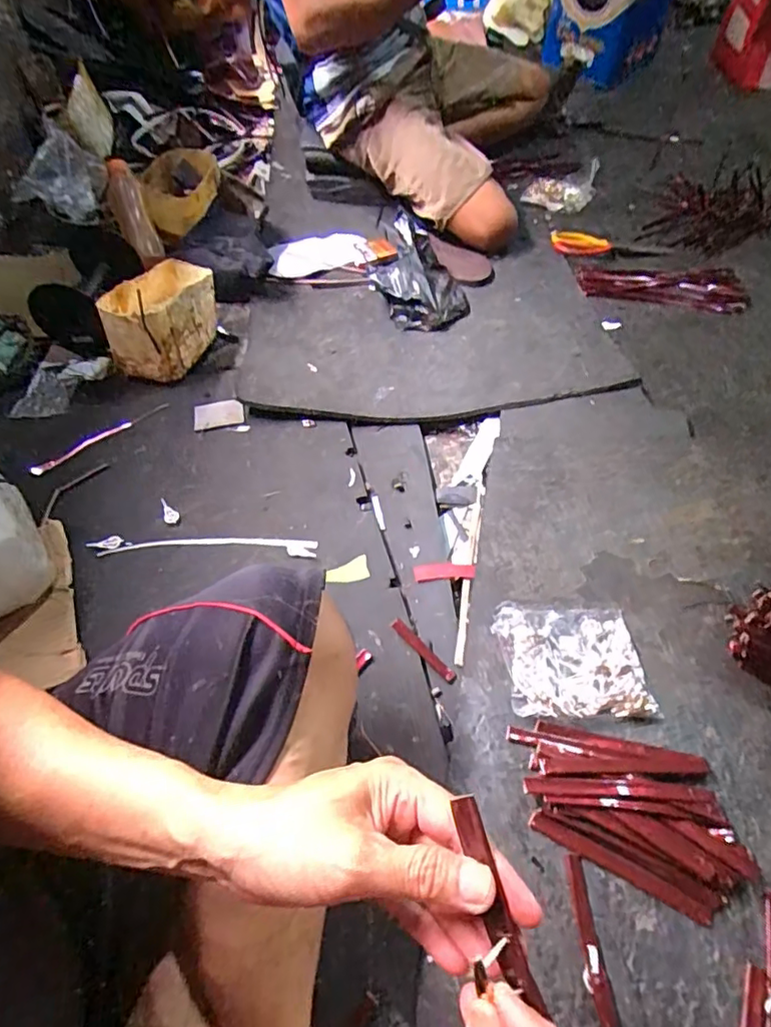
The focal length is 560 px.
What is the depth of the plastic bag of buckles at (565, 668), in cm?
57.0
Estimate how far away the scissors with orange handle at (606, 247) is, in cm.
111.0
